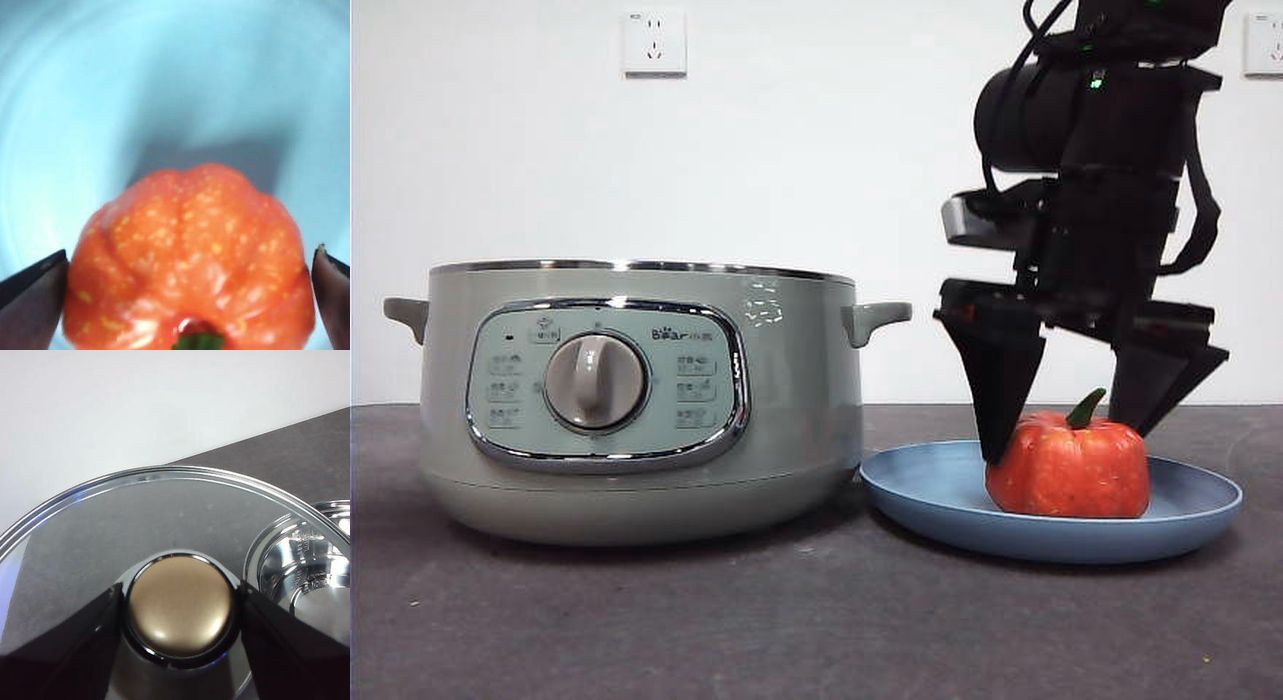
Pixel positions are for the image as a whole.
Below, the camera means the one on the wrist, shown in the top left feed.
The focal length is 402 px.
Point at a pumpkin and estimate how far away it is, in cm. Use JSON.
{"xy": [189, 272], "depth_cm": 10.7}
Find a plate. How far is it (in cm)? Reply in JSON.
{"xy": [32, 103], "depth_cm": 15.3}
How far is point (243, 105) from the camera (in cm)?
15.5
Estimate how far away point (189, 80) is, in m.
0.155
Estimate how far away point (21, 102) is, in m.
0.152
